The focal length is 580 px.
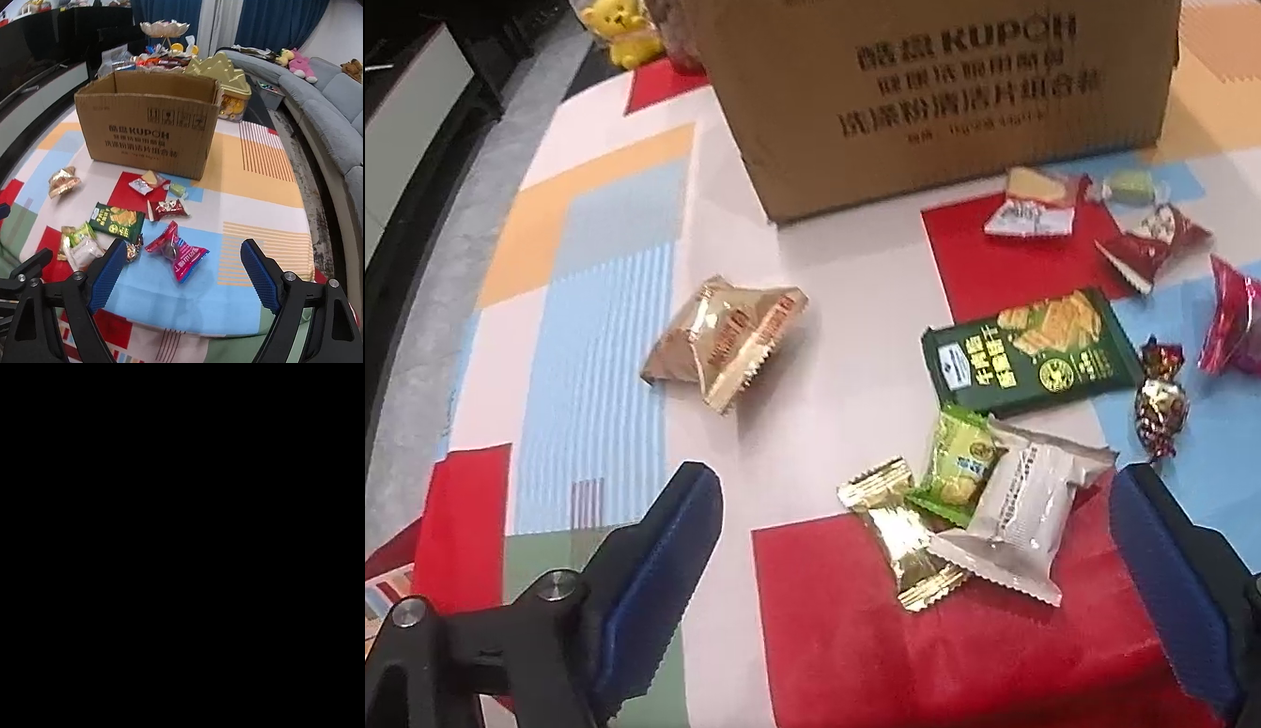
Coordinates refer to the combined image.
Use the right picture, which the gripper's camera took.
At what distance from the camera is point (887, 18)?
0.21 metres

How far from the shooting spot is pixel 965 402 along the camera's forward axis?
22.5cm

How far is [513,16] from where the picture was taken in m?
1.68

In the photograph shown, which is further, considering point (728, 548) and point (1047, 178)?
point (1047, 178)

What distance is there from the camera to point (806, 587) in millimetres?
219

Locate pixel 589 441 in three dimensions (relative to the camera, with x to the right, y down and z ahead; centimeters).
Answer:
(-11.8, 4.1, 28.6)

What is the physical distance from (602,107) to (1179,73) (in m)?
0.48

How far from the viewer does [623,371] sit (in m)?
0.30

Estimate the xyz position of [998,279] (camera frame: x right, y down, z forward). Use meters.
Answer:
(0.088, -0.040, 0.263)

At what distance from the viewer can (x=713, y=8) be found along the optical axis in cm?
20.2

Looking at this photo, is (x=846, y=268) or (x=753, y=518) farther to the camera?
(x=846, y=268)

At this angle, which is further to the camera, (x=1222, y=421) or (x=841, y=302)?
(x=841, y=302)

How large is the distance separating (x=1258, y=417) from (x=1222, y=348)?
0.121ft

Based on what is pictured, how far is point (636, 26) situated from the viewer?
468mm

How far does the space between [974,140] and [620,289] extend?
0.22 m

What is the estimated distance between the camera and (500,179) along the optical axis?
1322mm

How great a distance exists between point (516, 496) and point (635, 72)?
15.87 inches
